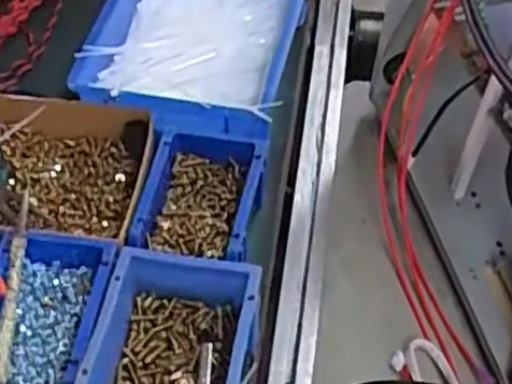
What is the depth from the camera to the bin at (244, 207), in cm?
70.7
